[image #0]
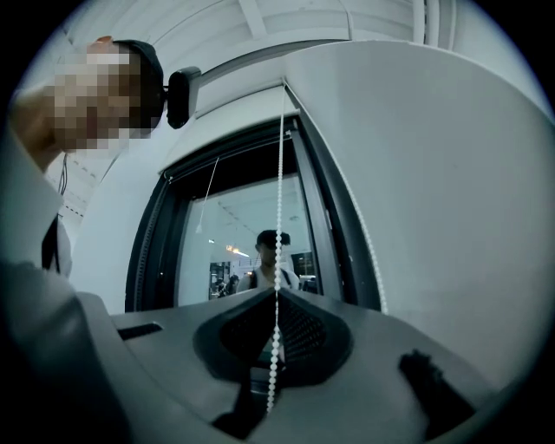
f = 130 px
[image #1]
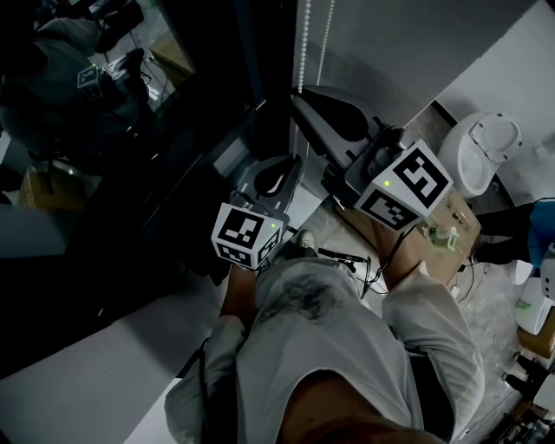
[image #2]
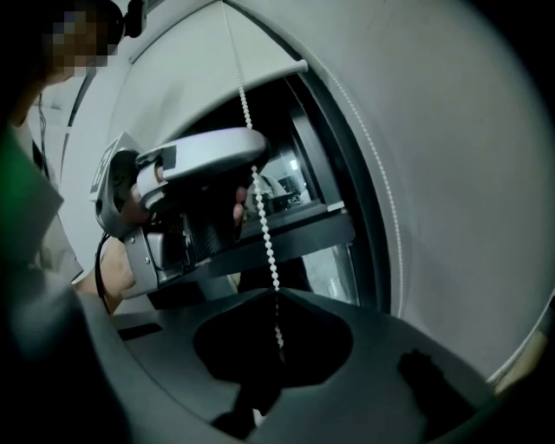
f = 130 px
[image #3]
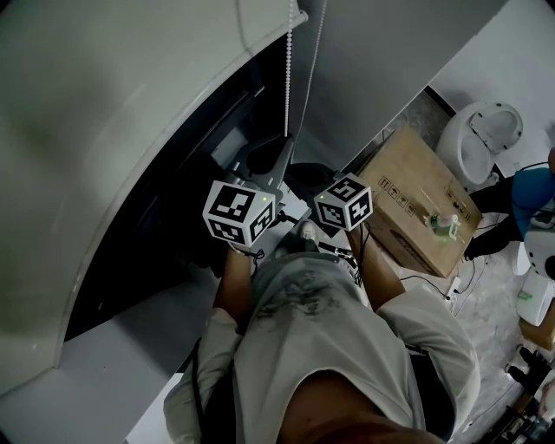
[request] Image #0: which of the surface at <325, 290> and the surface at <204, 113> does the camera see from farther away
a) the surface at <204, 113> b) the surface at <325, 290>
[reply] a
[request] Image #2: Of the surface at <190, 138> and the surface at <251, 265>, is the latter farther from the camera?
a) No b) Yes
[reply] b
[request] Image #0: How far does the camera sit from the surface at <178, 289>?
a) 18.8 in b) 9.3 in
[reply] a
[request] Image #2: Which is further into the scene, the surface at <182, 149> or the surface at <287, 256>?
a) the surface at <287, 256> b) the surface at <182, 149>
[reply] a
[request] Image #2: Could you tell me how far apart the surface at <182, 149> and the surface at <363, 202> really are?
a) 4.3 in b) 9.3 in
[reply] b
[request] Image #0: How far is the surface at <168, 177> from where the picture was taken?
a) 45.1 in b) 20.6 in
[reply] b
